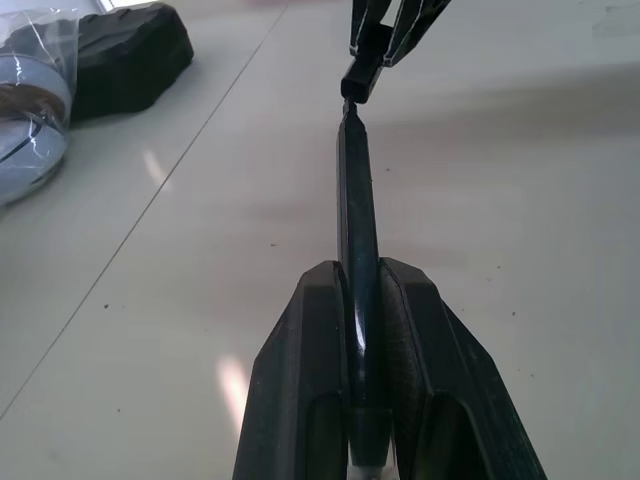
Guess how far the marker at pixel (356, 214) is from the lens.
A: 6.2 inches
B: 4.1 inches
Answer: B
Find the distance between the spot at (374, 442) and the camera.
A: 1.7 inches
B: 2.9 inches
C: 4.9 inches
Answer: B
If I'm looking through this camera, how far away is the spot at (87, 304)?
A: 20.0 inches
B: 9.7 inches
C: 4.7 inches
D: 2.3 inches
Answer: B
What is the distance between the camera and the spot at (55, 196)?
A: 9.6 inches
B: 13.5 inches
Answer: B
Work out whether the spot at (262, 72) or the spot at (358, 397) is the more distant one.
A: the spot at (358, 397)
B: the spot at (262, 72)
Answer: B
